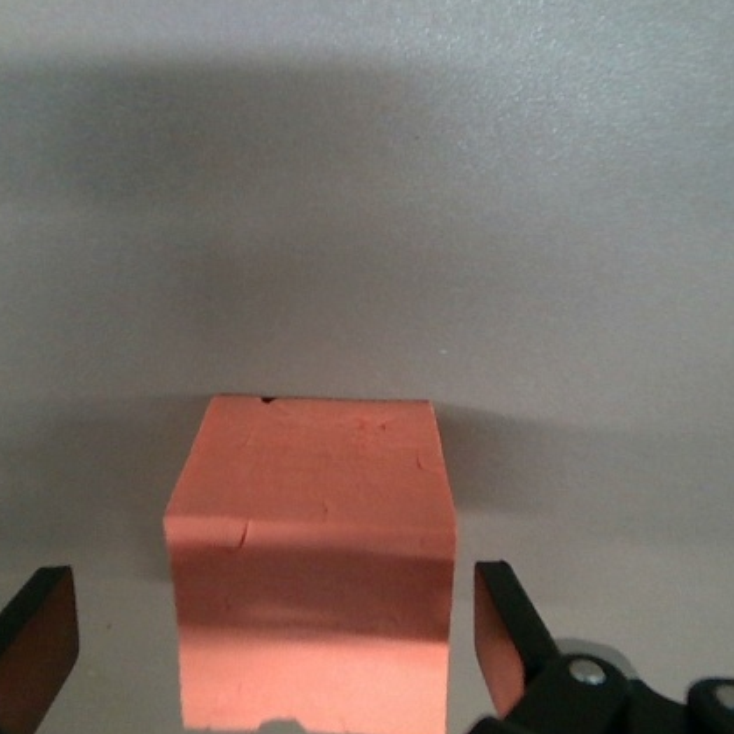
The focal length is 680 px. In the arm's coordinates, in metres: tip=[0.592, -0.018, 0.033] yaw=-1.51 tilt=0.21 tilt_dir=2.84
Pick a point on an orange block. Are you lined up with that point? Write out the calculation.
Orange block: at (310, 575)
Going straight down, the gripper lands at: (276, 578)
Offset right in the image ≈ 0.010 m
Offset up in the image ≈ 0.010 m
Image right, in the arm's axes = (cos(yaw), sin(yaw)) = (cos(-1.51), sin(-1.51)) = (0.061, -0.998)
Image up, in the arm's axes = (-sin(yaw), cos(yaw)) = (0.998, 0.061)
Move = offset right × image right + offset up × image up = 0.010 × (0.061, -0.998) + 0.010 × (0.998, 0.061) = (0.011, -0.009) m
Goal = tip + move = (0.592, -0.018) + (0.011, -0.009) = (0.603, -0.027) m
Length of the move = √(0.011² + (-0.009)²) = 0.014 m
Lined up (within 0.02 m)? 0.014 < 0.02, so yes
